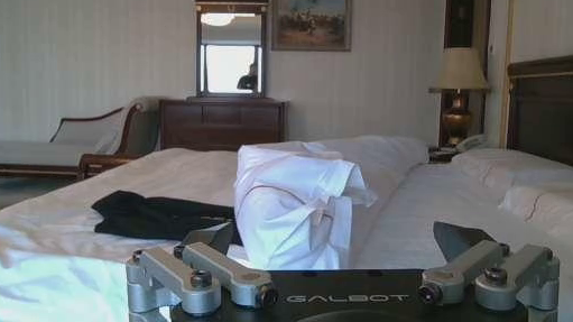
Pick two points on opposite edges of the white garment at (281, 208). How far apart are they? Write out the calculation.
Physical size: about 26.3 cm
Edge pixels: (234, 205), (351, 214)
Size in the image = sqrt((351 - 234)^2 + (214 - 205)^2) = 117 px
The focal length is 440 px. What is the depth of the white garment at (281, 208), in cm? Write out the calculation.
Depth = focal length * physical size / size in the image = 440 * 26.3 / 117 = 98.9 cm
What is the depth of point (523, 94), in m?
2.55
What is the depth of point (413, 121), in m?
4.42
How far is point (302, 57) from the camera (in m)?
4.38
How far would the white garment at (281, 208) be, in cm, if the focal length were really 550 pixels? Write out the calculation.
Depth = focal length * physical size / size in the image = 550 * 26.3 / 117 = 123.6 cm
